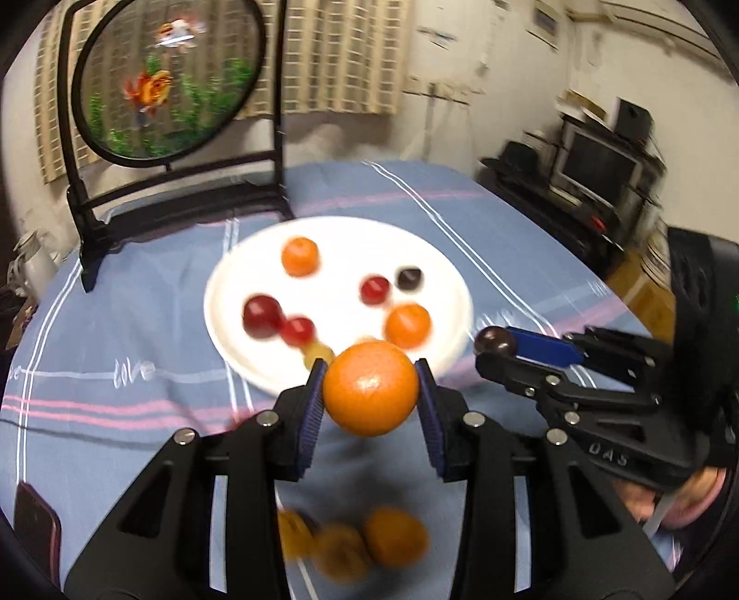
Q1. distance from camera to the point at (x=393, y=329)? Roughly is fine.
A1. approximately 0.23 meters

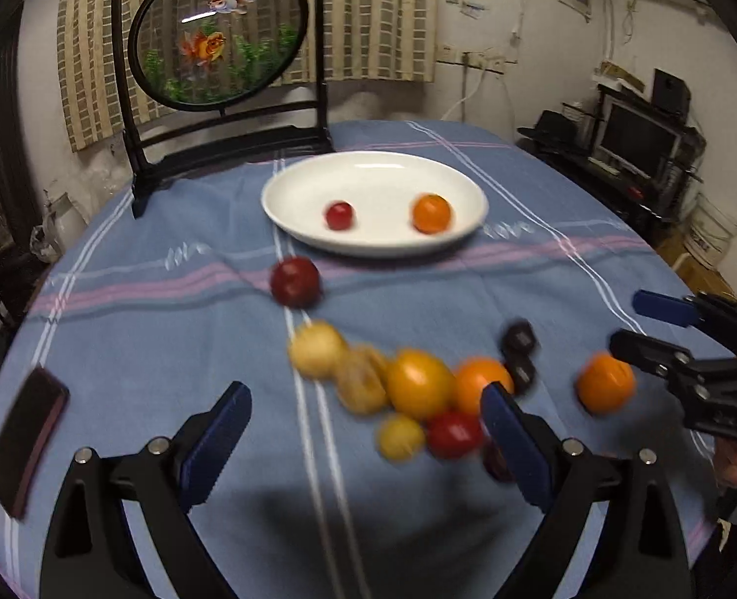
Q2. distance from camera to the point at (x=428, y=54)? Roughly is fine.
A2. approximately 0.79 meters

